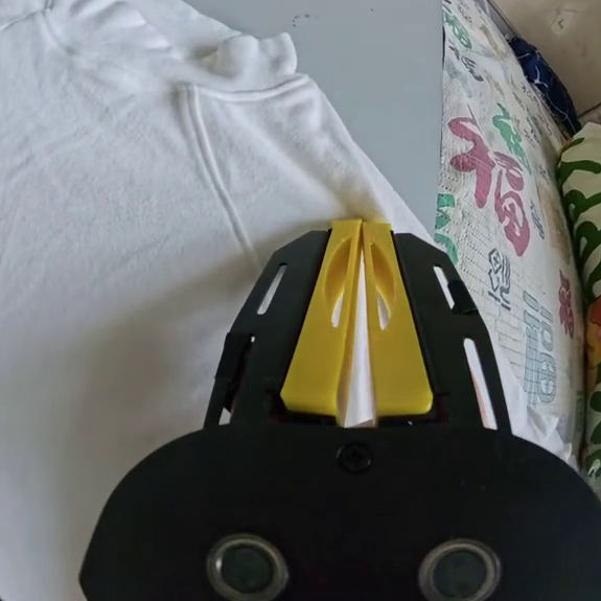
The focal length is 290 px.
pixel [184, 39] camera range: 30.0 centimetres
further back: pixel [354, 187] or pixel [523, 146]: pixel [523, 146]
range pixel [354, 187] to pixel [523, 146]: 121.6 centimetres
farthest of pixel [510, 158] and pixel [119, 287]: pixel [510, 158]
